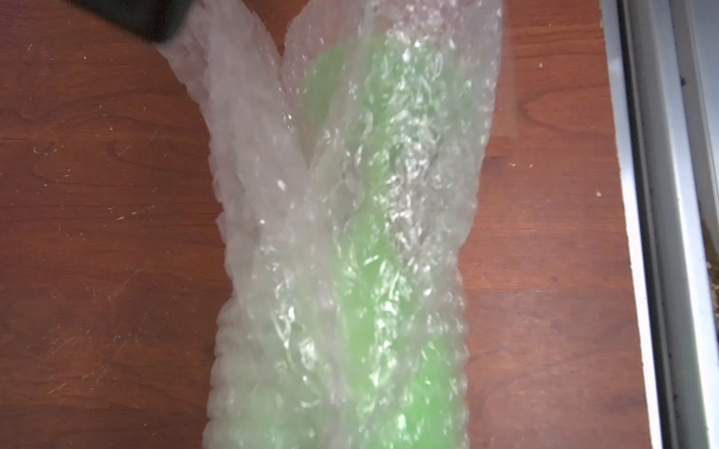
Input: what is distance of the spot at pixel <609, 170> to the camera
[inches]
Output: Roughly 7.6 inches.
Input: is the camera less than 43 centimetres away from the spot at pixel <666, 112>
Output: yes
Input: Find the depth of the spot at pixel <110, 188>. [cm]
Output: I'd estimate 20.9 centimetres.
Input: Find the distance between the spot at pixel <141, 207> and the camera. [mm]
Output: Approximately 204 millimetres.
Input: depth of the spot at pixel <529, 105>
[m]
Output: 0.207 metres from the camera.
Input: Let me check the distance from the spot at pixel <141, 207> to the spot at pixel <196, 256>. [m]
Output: I'd say 0.043 metres.
